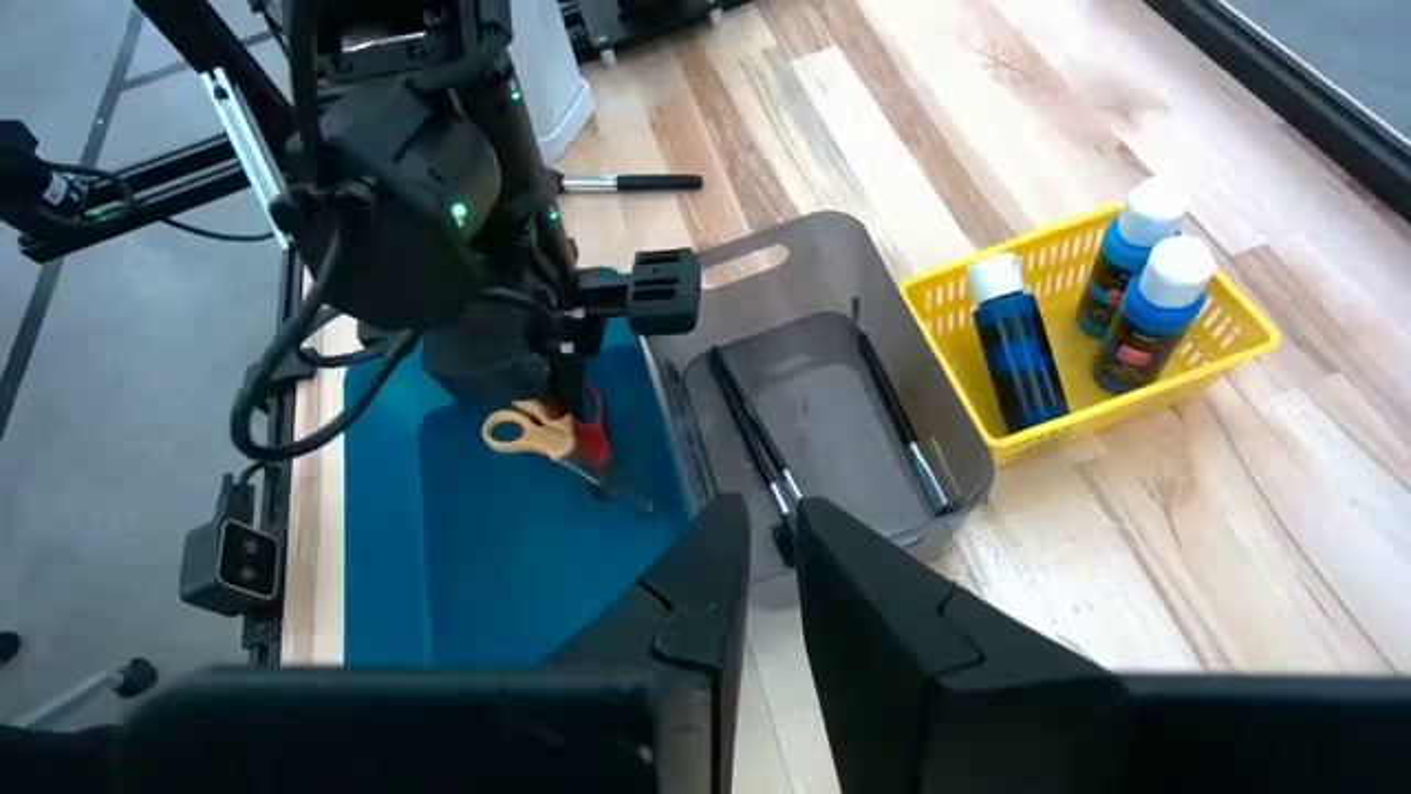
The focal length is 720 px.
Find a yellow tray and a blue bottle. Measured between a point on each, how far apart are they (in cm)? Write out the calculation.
Yellow tray: at (1231, 334), depth ≈ 36.6 cm
Blue bottle: at (1010, 331), depth ≈ 37.9 cm
Gap across the image ≈ 10.9 cm
Depth gap = 37.9 - 36.6 = 1.3 cm
Total distance = √(gap across the image² + depth gap²) = √(10.9² + 1.3²) = 11.0 cm
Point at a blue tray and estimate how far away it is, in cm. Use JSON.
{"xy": [492, 554], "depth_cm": 43.5}
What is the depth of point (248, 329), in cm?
190.9
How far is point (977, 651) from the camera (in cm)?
6.1
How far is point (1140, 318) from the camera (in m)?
0.35
